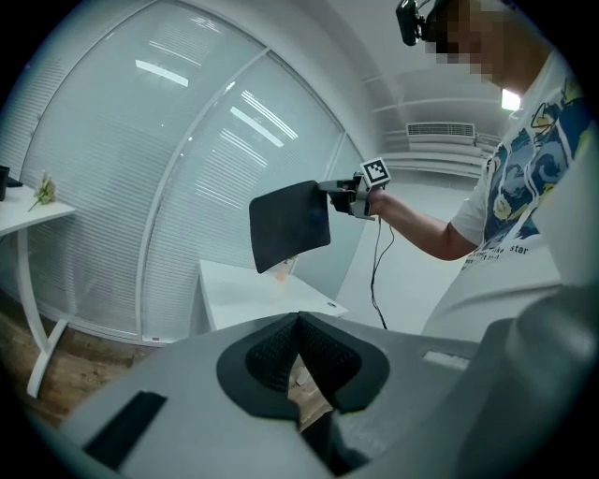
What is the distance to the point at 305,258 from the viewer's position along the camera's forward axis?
1406 mm

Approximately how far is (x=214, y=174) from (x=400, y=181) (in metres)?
2.794

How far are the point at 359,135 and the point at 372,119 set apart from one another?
2.063 feet

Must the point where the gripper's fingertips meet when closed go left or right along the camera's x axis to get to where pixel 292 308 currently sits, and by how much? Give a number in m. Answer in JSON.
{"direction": "left", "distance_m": 0.044}

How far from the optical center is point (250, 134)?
2.612 ft

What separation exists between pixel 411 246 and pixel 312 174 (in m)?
1.744

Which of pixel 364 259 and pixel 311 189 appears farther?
pixel 364 259

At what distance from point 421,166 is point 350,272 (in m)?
2.041

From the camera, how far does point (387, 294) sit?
1.740 meters

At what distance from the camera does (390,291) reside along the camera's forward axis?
1.730 metres

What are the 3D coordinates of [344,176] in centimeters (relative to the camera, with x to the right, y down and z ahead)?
(53.1, -73.8, 153.6)

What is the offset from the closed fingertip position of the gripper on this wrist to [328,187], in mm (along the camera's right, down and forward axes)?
(66, -188, 241)

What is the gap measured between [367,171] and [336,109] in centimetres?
160.1

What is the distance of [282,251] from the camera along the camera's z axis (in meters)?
0.385

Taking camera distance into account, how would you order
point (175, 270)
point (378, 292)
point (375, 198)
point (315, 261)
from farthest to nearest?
point (378, 292) → point (315, 261) → point (175, 270) → point (375, 198)

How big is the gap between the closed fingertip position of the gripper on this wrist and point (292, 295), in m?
0.789

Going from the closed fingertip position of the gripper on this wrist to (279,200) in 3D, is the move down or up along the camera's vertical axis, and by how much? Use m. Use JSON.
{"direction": "up", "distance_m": 0.153}

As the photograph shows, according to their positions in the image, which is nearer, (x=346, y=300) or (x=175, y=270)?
(x=175, y=270)

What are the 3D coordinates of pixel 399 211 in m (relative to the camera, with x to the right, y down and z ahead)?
(0.274, -0.075, 0.339)

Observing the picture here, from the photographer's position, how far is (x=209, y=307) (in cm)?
42.3

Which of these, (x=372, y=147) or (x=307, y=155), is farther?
(x=372, y=147)

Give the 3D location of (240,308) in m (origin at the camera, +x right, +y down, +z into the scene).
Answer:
(-0.232, 0.271, 0.495)

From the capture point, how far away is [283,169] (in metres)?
1.026

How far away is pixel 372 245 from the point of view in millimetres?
1986

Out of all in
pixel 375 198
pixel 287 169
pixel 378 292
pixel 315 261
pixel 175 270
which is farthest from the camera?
pixel 378 292

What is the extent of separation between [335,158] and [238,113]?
1.024 m

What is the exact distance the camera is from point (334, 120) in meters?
1.247
